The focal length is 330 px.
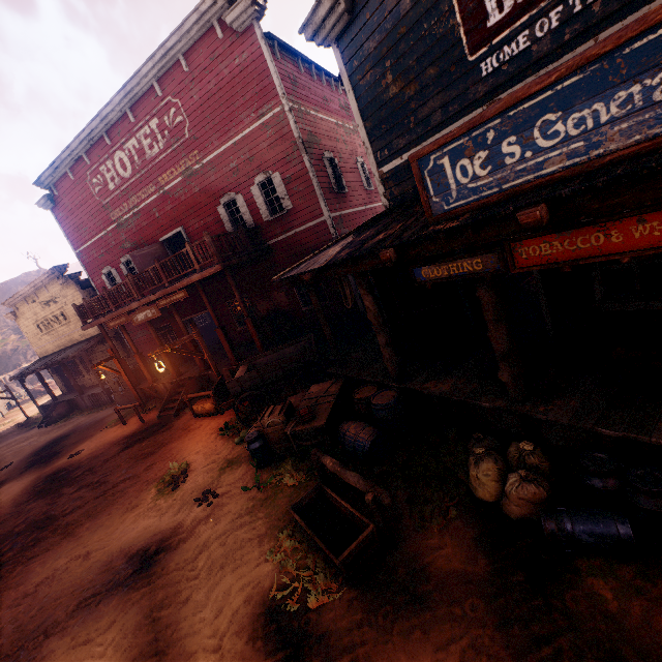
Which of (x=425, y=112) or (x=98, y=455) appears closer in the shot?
(x=425, y=112)

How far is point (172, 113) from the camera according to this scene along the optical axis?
44.2ft

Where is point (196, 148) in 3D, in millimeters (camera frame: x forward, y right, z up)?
(13672, -5576, 7541)

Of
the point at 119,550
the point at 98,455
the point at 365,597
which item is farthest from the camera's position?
the point at 98,455

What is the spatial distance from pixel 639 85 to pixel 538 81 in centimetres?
73

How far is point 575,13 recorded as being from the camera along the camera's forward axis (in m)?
3.89

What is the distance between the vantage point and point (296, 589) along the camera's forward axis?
14.9 ft

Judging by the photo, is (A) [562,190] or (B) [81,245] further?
(B) [81,245]

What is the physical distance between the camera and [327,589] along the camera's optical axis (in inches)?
172

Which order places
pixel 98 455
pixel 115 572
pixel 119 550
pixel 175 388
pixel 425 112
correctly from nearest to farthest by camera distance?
pixel 425 112
pixel 115 572
pixel 119 550
pixel 98 455
pixel 175 388

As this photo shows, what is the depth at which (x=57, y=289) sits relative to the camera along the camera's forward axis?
21.5 metres

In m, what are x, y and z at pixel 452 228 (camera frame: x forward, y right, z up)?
(3.80, 1.40, 1.18)

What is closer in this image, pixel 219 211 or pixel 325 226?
pixel 325 226

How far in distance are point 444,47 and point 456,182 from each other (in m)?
2.97

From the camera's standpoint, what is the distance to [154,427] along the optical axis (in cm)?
1327

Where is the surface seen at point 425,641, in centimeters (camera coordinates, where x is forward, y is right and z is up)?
(345, 99, -324)

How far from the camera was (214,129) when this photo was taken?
13016mm

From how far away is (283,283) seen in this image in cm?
1450

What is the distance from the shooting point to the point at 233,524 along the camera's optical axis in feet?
20.4

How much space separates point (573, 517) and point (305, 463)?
15.5 ft

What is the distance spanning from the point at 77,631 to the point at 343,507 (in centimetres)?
477

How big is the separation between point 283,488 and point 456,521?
11.2ft

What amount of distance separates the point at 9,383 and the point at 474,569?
211ft
